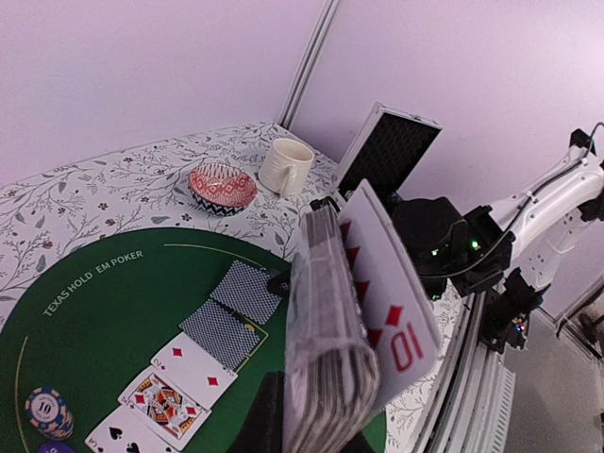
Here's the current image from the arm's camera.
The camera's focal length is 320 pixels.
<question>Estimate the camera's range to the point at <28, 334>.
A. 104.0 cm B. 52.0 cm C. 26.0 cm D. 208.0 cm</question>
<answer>C. 26.0 cm</answer>
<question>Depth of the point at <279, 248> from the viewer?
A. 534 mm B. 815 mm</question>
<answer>A. 534 mm</answer>
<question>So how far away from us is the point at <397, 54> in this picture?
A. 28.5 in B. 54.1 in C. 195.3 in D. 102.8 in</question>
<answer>A. 28.5 in</answer>
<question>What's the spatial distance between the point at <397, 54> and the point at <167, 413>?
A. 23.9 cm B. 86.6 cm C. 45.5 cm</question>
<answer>B. 86.6 cm</answer>
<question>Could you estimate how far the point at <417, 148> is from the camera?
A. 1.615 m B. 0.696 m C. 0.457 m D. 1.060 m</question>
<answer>B. 0.696 m</answer>
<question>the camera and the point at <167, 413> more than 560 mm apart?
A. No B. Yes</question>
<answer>A. No</answer>
